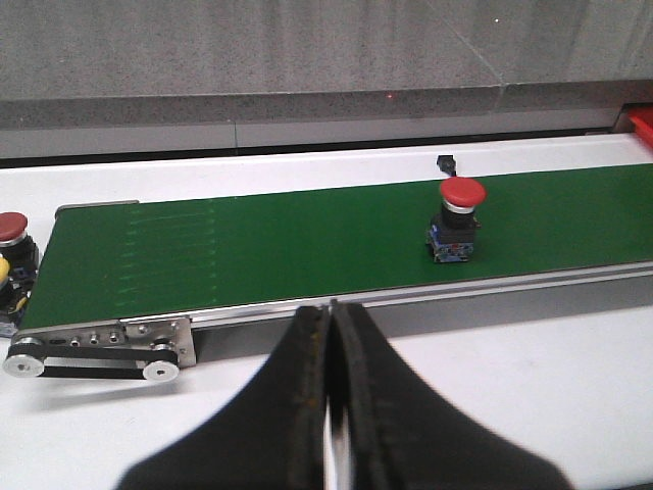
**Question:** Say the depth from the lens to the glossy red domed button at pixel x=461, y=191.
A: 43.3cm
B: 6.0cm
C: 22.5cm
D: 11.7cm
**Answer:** A: 43.3cm

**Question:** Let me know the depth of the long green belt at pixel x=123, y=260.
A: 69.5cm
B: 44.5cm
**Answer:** B: 44.5cm

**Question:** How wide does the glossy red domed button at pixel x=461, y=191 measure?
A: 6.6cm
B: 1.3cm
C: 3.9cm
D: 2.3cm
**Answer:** C: 3.9cm

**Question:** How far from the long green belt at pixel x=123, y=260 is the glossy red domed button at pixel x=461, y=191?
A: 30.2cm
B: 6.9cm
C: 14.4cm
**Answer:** A: 30.2cm

